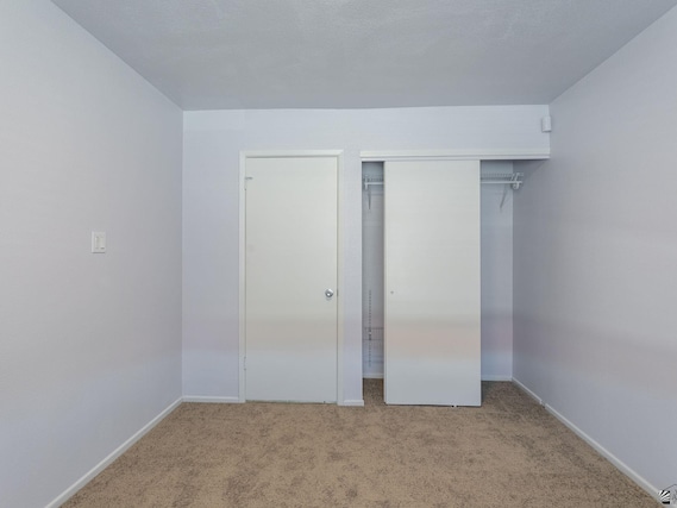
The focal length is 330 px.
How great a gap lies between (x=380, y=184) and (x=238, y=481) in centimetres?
253

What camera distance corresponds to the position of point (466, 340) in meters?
2.73

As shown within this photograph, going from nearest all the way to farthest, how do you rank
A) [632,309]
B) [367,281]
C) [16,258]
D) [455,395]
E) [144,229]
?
[16,258], [632,309], [144,229], [455,395], [367,281]

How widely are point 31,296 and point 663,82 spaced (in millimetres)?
3219

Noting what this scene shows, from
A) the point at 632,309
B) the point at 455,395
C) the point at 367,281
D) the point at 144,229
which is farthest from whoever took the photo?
the point at 367,281

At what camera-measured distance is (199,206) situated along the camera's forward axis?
280 centimetres

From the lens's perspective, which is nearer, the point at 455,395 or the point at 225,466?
the point at 225,466

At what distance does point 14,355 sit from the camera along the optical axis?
1.41m

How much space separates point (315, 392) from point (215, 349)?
0.93 metres

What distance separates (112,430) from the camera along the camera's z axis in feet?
6.51

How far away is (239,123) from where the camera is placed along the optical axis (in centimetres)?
280

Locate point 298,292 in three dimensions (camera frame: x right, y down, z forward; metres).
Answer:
(-0.35, 0.32, 2.80)

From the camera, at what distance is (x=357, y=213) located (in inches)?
110

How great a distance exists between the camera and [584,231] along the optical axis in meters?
2.26

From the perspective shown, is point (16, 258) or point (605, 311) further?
point (605, 311)

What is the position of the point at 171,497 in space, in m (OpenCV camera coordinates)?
(-0.86, 1.26, 1.69)

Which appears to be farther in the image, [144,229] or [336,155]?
[336,155]

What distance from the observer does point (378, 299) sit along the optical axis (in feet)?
10.9

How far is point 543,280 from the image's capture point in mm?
2766

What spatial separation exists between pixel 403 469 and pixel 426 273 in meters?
1.42

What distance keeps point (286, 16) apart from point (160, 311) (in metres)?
2.13

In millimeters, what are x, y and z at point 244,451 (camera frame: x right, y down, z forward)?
(-601, 1259, 2088)

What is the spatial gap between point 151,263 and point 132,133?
0.89 metres
